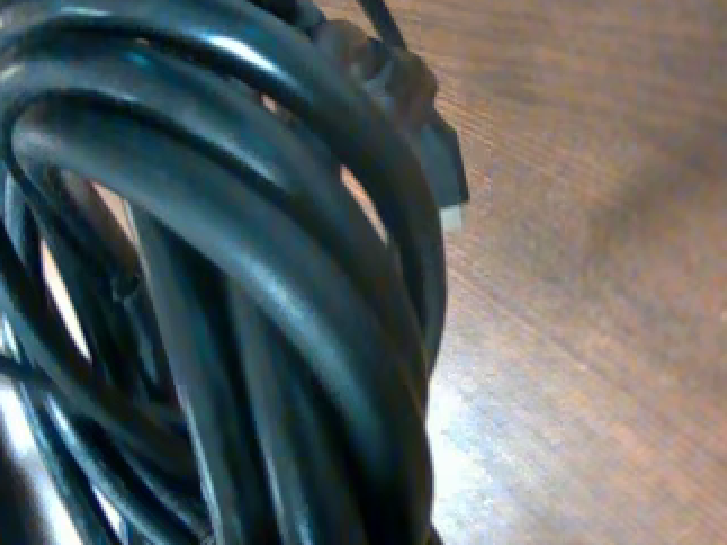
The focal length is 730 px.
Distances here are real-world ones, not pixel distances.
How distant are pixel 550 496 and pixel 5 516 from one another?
0.332 m

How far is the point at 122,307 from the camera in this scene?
4.51 inches

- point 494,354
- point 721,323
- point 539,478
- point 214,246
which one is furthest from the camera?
point 494,354

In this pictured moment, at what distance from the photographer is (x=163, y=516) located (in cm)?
11.6

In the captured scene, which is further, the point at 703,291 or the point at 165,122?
the point at 703,291

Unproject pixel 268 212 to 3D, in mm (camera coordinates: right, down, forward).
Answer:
(-9, -6, 70)

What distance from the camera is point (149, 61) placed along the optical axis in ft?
0.243

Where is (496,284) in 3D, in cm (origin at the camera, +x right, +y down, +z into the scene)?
(4.4, 0.4, 24.4)

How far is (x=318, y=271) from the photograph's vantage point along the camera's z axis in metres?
0.070

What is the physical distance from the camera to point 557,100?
24.9cm

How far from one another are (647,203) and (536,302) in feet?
0.145

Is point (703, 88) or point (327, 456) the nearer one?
point (327, 456)

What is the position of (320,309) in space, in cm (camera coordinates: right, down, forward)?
(-0.4, 0.3, 7.0)

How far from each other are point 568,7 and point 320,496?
0.233 m

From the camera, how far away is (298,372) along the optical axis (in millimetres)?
73

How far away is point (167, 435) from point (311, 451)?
0.053 meters

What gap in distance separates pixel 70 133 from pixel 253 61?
0.021m

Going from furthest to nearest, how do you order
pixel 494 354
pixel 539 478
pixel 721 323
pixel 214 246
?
pixel 494 354 > pixel 539 478 > pixel 721 323 > pixel 214 246

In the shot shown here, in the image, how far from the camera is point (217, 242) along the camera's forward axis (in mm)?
69

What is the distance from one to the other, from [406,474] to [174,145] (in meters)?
0.040

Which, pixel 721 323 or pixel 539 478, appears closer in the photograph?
pixel 721 323

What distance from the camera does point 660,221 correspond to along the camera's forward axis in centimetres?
21.2

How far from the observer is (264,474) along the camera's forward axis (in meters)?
0.071
